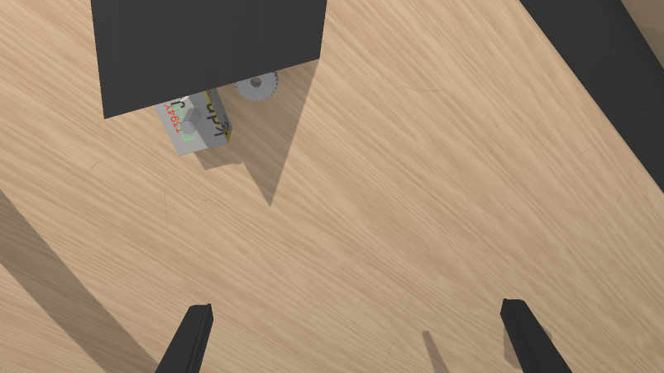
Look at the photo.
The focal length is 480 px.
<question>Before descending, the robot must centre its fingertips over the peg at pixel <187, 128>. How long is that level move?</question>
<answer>11.8 centimeters</answer>
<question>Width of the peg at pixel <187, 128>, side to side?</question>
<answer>1.1 centimeters</answer>
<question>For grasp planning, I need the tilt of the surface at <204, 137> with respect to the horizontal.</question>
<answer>0 deg</answer>
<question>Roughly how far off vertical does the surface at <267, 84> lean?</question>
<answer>90 deg</answer>
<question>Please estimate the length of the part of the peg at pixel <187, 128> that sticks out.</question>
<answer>2.4 centimeters</answer>
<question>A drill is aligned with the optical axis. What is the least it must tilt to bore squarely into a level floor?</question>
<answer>34 deg</answer>
